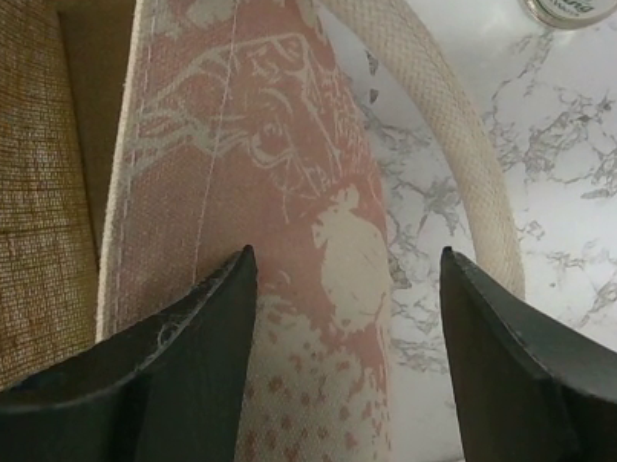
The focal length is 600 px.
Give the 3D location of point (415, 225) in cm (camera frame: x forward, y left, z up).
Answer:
(35.7, -6.4, 0.3)

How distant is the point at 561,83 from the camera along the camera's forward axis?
36.1 cm

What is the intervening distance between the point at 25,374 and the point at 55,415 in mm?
265

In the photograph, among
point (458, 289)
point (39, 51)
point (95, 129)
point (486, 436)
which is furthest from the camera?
point (95, 129)

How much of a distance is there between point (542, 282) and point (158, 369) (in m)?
0.321

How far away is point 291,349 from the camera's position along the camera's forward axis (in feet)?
0.530

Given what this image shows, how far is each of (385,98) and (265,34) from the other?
0.230m

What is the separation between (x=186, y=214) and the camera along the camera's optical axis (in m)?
0.132

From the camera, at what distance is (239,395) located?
0.133 meters

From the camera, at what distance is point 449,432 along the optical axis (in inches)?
14.02

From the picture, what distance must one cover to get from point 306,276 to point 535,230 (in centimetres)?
24.0

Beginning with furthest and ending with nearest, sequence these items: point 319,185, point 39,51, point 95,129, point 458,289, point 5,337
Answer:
point 95,129
point 39,51
point 5,337
point 319,185
point 458,289

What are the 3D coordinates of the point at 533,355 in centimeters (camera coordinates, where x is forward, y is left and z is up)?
(8.4, -3.2, -1.8)

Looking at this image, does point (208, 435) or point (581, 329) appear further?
point (581, 329)

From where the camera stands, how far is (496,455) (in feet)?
0.313

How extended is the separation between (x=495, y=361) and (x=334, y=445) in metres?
0.087

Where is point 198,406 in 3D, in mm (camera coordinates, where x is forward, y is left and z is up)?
(101, 18, -28)

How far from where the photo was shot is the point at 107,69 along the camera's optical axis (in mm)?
347

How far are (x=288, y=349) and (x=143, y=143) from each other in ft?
0.233

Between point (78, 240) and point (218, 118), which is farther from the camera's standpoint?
point (78, 240)

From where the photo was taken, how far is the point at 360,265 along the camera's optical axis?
17.7 cm

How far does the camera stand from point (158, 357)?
0.288ft

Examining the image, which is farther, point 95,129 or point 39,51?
point 95,129
